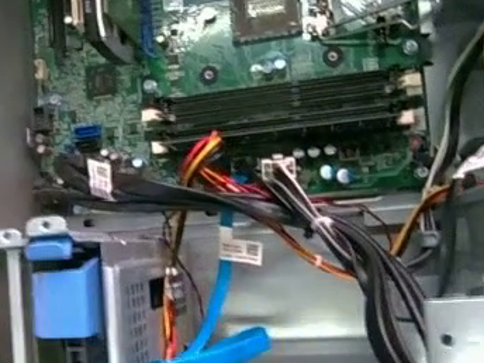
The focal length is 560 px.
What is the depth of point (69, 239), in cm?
22.2
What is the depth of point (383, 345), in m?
0.221
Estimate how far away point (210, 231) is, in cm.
36.3
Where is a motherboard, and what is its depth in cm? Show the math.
Location: (252, 16)
Endpoints: (35, 42), (428, 42)
Span in the image = 428 - 35 = 393 px
Real span ≈ 24.8 cm
Distance = focal length · real span / span in the image = 560 · 24.8 / 393 = 35.3 cm
